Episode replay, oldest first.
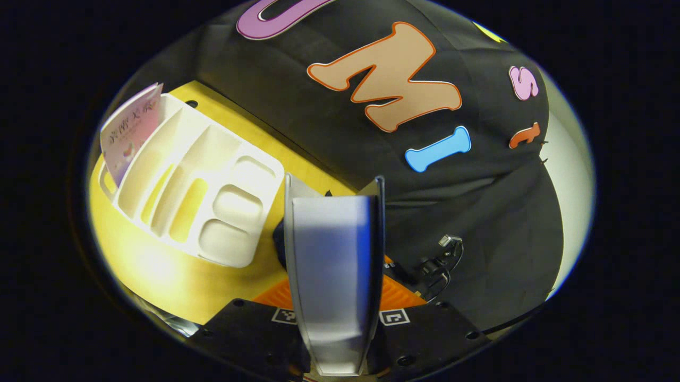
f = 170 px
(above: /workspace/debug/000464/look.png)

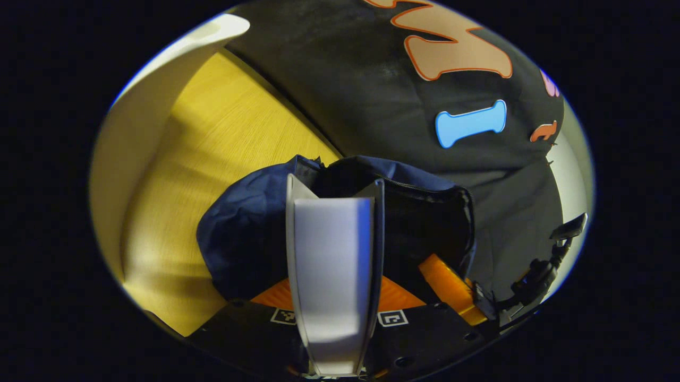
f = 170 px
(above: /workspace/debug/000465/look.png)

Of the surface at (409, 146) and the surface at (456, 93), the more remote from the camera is the surface at (409, 146).
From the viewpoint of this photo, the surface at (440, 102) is 27.5 cm away.
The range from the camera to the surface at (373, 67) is 24.8 cm.
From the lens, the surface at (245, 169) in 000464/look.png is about 28.3 cm away.
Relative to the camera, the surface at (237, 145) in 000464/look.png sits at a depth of 27.0 cm.
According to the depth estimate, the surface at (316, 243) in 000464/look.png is 6.6 cm from the camera.
